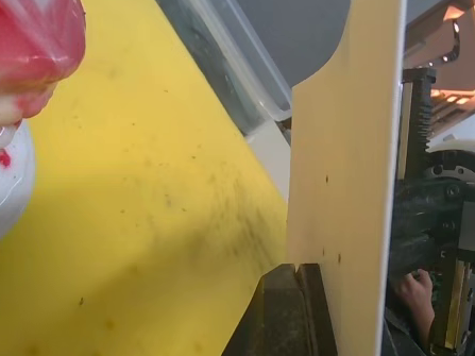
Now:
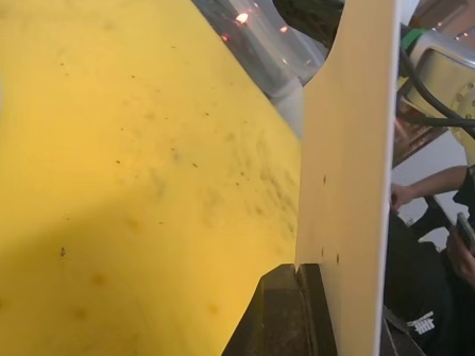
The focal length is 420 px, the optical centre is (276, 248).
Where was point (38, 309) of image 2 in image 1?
[65, 355]
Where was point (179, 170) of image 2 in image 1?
[170, 216]
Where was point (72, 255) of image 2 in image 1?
[89, 304]
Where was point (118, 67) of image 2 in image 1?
[120, 115]
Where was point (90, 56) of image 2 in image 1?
[98, 106]
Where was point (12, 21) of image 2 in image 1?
hidden
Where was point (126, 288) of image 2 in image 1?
[131, 332]
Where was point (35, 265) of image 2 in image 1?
[61, 314]
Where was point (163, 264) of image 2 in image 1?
[158, 307]
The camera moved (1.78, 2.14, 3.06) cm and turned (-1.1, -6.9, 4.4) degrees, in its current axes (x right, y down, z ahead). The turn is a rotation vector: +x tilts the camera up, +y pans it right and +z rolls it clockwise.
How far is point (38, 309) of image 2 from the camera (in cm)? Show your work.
In image 1: (65, 355)
Lens distortion: small
Corrected for the turn = (65, 355) rotated by (1.1, 6.9, -4.4) degrees = (134, 355)
Shift in x = 134 − 38 = 96 px
Pixels from centre = 134 − 276 = -142 px
Depth = (focal length × move right − pixels from centre × move ahead) / shift = (420 × 1.78 − (-142) × 3.06) / 96 = (747.6 − (-434.52)) / 96 = 1182.12 / 96 = 12.3 cm
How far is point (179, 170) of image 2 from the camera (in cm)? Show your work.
In image 1: (170, 216)
Lens distortion: small
Corrected for the turn = (170, 216) rotated by (1.1, 6.9, -4.4) degrees = (220, 215)
Shift in y = 215 − 170 = 45 px
Pixels from centre = 215 − 248 = -33 px
Depth = (focal length × move down − pixels from centre × move ahead) / shift = (420 × 2.14 − (-33) × 3.06) / 45 = (898.8 − (-100.98)) / 45 = 999.78 / 45 = 22.2 cm
